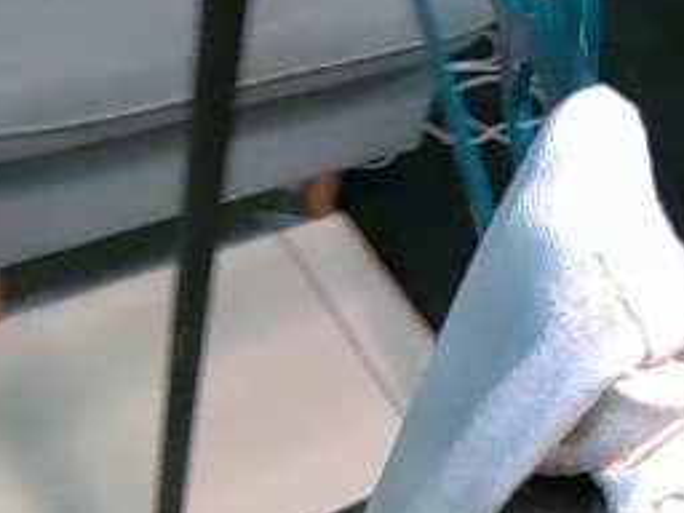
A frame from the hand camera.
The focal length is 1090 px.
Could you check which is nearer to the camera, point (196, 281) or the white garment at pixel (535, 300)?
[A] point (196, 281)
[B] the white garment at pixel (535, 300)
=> [B] the white garment at pixel (535, 300)
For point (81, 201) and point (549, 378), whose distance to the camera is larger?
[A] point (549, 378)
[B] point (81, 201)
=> [B] point (81, 201)
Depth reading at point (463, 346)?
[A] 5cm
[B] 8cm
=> [B] 8cm
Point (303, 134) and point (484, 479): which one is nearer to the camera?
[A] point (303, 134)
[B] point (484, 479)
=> [B] point (484, 479)
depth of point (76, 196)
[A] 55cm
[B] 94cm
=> [B] 94cm
